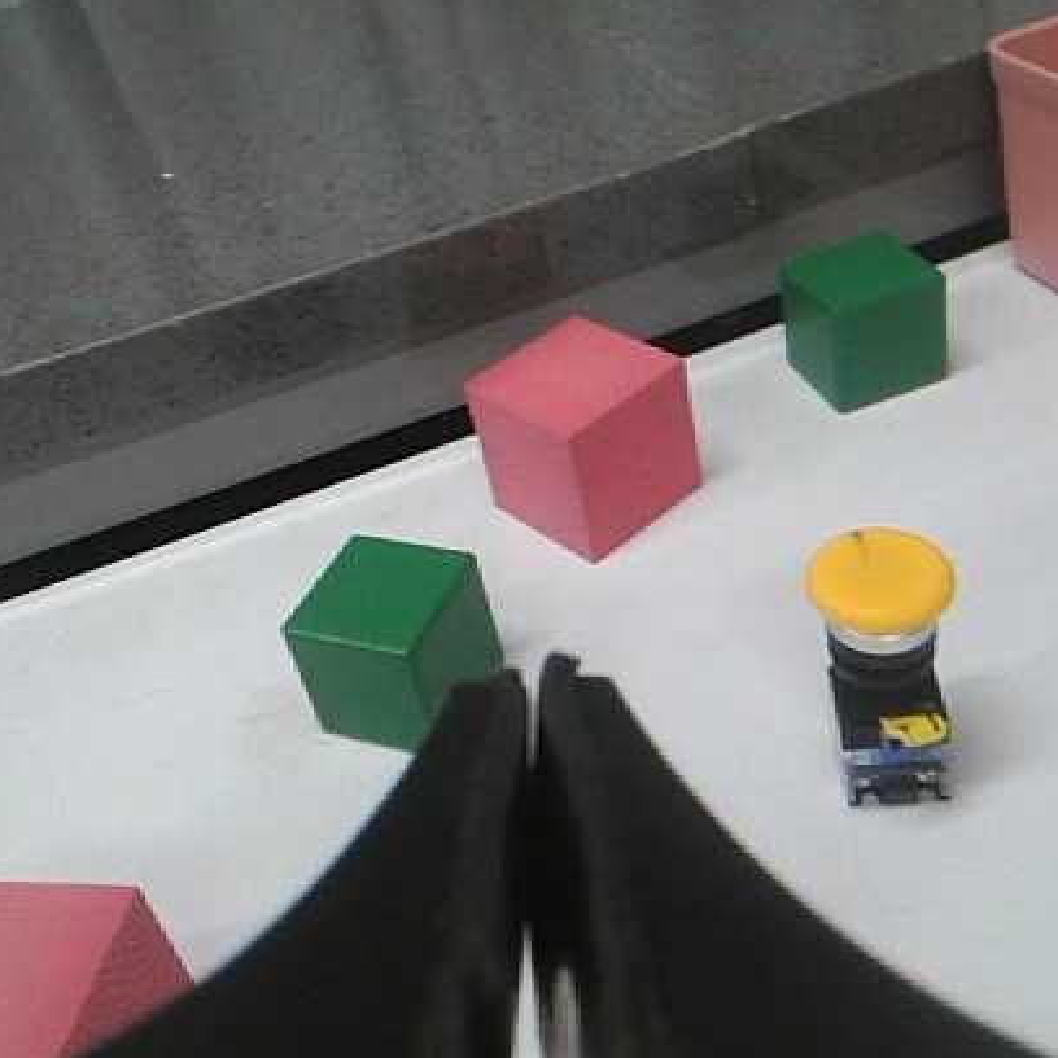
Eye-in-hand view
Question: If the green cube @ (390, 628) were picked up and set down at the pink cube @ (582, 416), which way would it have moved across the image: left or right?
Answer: right

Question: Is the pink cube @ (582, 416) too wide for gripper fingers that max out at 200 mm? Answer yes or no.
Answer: no

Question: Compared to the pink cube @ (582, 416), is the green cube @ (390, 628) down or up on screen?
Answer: down

